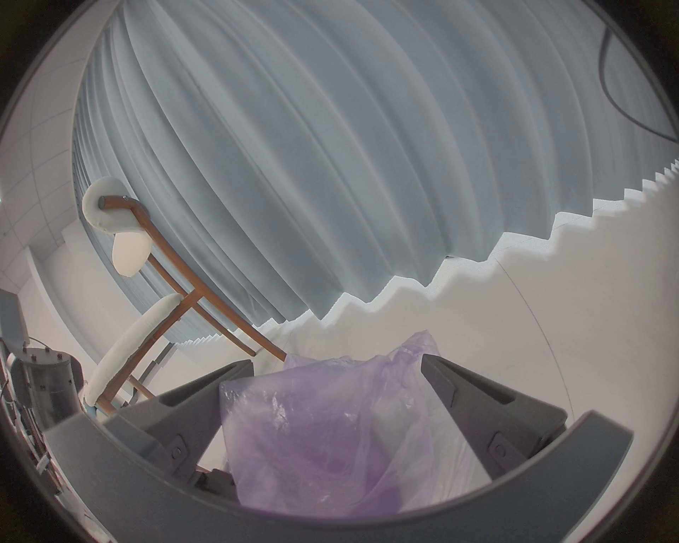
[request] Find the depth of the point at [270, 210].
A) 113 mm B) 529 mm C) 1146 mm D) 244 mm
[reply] B)
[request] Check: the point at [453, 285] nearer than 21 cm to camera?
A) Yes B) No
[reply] B)
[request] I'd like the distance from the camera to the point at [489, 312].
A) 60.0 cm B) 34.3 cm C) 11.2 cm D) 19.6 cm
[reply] B)
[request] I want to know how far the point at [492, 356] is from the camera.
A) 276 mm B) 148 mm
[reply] A)
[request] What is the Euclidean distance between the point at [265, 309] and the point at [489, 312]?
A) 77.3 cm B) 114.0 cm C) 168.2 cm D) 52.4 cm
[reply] A)
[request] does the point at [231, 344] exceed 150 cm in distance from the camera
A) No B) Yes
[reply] A)
